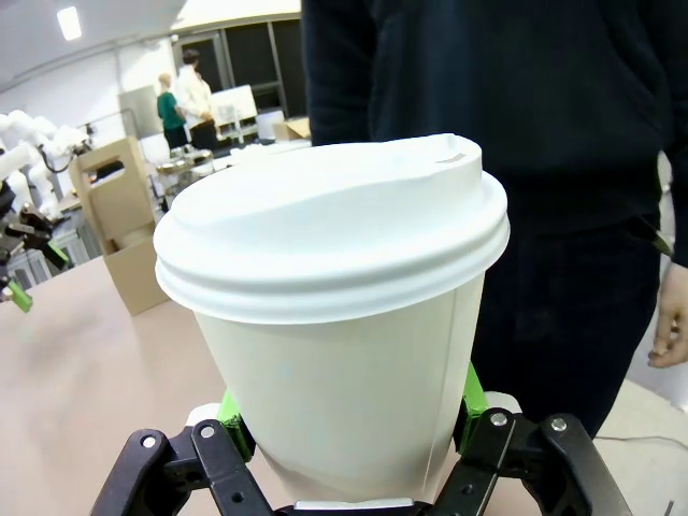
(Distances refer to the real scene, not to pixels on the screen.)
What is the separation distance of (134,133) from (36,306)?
19.233ft

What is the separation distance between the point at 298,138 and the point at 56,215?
180.5 centimetres

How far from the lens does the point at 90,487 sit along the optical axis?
23.2 cm

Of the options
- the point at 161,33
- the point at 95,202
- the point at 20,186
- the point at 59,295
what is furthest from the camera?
the point at 161,33

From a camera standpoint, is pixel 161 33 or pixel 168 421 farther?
pixel 161 33

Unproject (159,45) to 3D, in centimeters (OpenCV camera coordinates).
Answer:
(-293.9, -351.3, 505.3)

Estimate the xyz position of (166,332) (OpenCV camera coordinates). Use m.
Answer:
(-0.211, 0.078, 0.428)

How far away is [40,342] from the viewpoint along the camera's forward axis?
1.481ft

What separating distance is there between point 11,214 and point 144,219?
213 millimetres

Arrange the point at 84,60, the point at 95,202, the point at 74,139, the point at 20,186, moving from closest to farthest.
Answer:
1. the point at 95,202
2. the point at 20,186
3. the point at 74,139
4. the point at 84,60

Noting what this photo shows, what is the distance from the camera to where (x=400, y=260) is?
6.4cm

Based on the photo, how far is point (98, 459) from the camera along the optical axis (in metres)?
0.259

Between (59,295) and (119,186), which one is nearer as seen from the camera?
(119,186)

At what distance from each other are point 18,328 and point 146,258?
0.327 m

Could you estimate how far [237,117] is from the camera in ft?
15.385

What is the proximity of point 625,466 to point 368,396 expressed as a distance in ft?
4.483

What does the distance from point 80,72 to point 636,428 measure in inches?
276.77

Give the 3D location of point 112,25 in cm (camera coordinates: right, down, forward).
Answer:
(-295.7, -307.4, 367.2)

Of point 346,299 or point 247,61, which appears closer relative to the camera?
point 346,299

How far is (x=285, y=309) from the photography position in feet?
0.215

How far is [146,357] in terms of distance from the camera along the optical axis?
390mm

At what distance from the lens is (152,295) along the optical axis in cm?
48.9

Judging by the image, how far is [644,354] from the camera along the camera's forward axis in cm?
130.0
